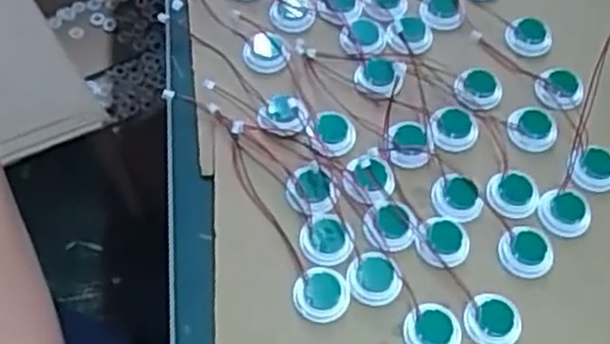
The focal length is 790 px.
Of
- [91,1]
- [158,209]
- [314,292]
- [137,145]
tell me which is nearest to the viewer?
[314,292]

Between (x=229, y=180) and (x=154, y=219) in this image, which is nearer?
(x=229, y=180)

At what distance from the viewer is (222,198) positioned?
1.131ft

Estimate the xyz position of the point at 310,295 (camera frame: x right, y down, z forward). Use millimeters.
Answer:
(2, 51, 325)

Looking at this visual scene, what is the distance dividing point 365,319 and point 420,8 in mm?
167

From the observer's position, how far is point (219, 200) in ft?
1.133

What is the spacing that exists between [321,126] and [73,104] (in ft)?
2.016

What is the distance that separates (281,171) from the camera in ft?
1.137

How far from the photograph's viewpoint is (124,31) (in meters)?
1.272

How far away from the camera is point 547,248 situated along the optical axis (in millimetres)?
336

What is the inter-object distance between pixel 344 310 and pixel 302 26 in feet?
0.484

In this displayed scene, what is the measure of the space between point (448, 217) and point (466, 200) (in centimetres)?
1.1

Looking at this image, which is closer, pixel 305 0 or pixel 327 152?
pixel 327 152

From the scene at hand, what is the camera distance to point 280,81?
14.87 inches

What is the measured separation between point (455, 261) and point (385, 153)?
57mm

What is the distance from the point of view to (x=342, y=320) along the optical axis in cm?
32.2

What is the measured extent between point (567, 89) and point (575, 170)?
0.048m

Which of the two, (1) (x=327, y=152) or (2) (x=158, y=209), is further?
(2) (x=158, y=209)

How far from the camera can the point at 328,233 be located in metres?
0.336

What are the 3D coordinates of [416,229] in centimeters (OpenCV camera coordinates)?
(4.8, 2.4, 33.7)

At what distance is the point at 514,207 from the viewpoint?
0.348m

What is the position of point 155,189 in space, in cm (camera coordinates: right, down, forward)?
(-18.8, 2.2, 99.0)

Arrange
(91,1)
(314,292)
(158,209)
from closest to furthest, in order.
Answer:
(314,292) → (158,209) → (91,1)
